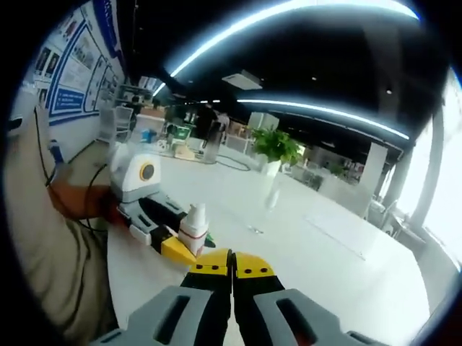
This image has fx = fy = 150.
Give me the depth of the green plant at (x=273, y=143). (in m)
Approx. 0.897 m
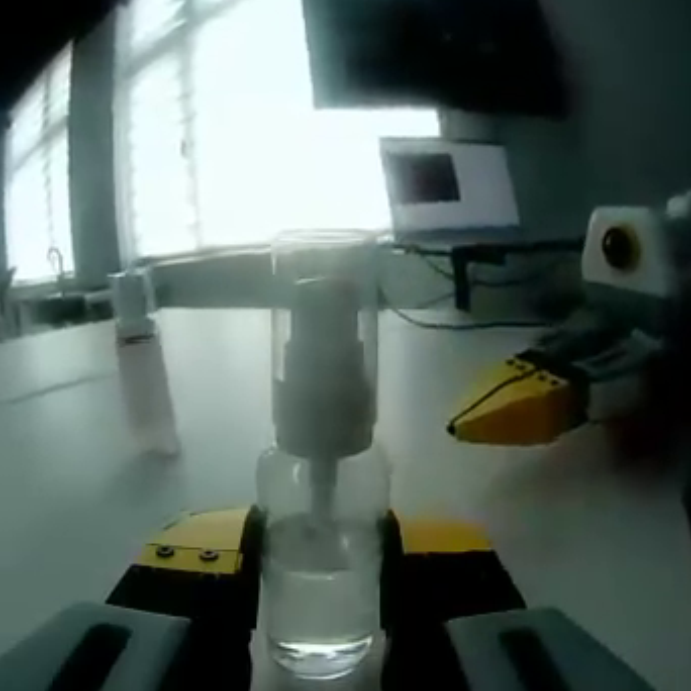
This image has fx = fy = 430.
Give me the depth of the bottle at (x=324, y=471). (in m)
Approx. 0.087 m
